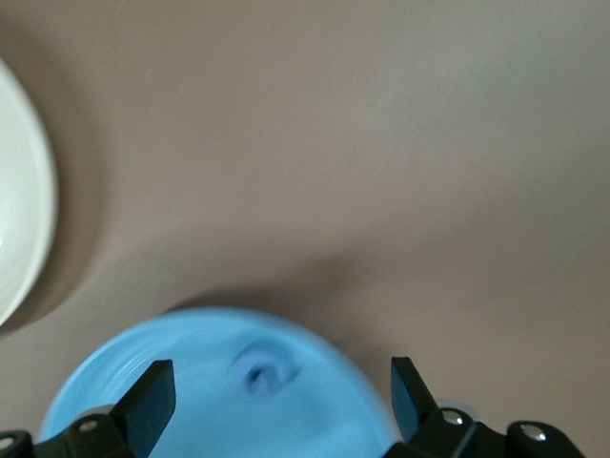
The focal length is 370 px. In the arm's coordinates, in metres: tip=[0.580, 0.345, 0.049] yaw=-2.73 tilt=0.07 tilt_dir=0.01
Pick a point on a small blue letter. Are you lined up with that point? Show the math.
Small blue letter: pixel (260, 369)
Going straight down, the gripper lands at: (290, 334)
Gap right in the picture ≈ -0.019 m
Gap up in the picture ≈ -0.023 m
Picture right, in the arm's axes = (cos(yaw), sin(yaw)) = (cos(-2.73), sin(-2.73)) = (-0.916, -0.400)
Picture up, in the arm's axes = (-sin(yaw), cos(yaw)) = (0.400, -0.916)
Move = gap right * picture right + gap up * picture up = -0.019 * (-0.916, -0.400) + (-0.023) * (0.400, -0.916) = (0.008, 0.029) m
New position = tip + move = (0.580, 0.345) + (0.008, 0.029) = (0.588, 0.374) m
Length of the move = sqrt(0.008^2 + 0.029^2) = 0.030 m
Lined up (within 0.02 m)? 0.030 >= 0.02, so no
